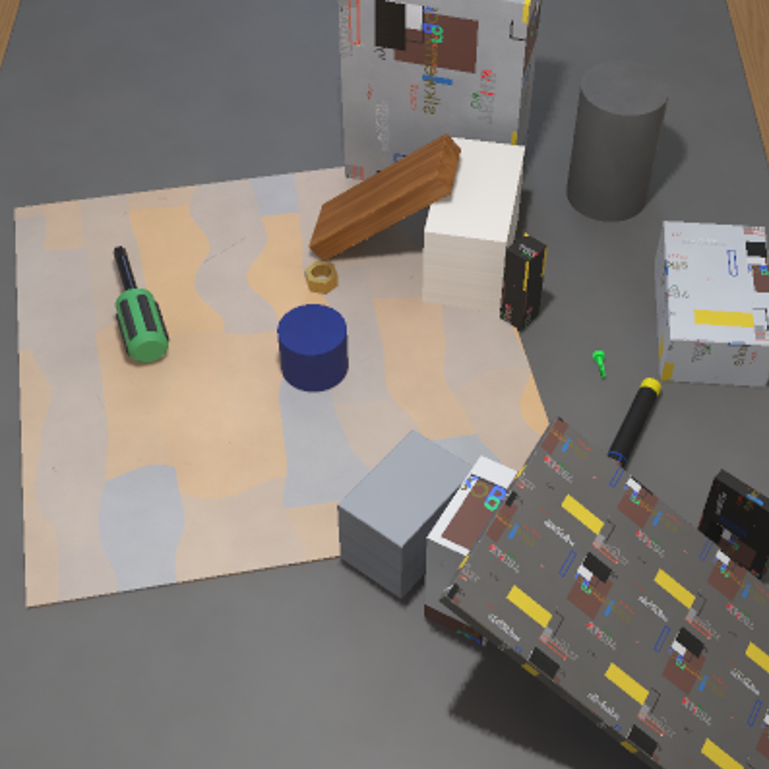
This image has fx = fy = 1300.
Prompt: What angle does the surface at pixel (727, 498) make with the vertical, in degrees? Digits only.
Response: 1

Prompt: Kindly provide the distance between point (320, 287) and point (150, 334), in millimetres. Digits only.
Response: 118

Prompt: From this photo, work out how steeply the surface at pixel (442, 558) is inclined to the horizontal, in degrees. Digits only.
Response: 90

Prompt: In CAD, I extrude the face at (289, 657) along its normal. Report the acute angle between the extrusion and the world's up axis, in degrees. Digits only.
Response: 0

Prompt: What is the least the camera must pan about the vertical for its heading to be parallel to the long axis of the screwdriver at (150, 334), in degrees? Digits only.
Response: 18

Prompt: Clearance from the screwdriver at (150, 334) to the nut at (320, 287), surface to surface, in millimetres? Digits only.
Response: 97

